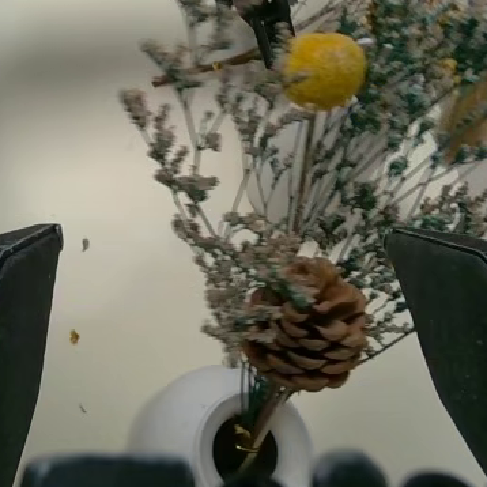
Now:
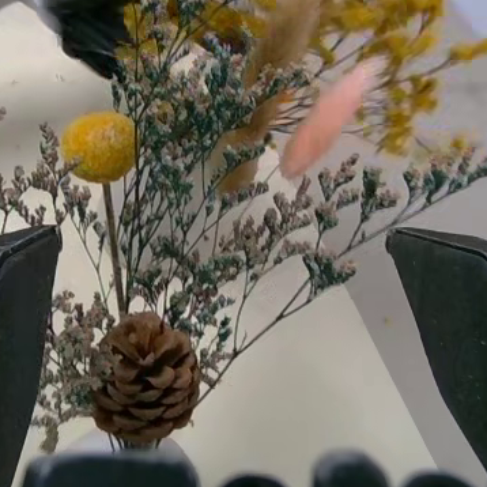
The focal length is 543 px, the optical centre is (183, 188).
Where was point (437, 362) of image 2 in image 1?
on the gripper
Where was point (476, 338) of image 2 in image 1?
on the gripper
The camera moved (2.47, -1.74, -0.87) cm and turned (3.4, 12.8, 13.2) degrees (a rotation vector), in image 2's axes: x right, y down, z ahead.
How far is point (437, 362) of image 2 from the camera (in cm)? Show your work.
Match in image 1: it moves with the camera, so can't triangulate
Depth ≈ 9.1 cm
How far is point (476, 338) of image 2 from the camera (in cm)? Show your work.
Match in image 1: it moves with the camera, so can't triangulate
Depth ≈ 7.8 cm
